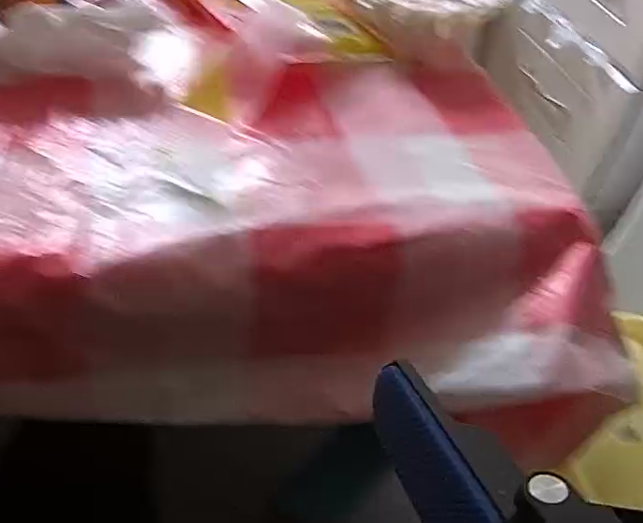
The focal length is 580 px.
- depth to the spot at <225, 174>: 0.22 meters
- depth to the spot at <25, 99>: 0.23 meters
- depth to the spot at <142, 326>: 0.19 meters
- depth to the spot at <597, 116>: 0.78 meters
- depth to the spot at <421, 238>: 0.21 meters
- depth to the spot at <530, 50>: 0.89 meters
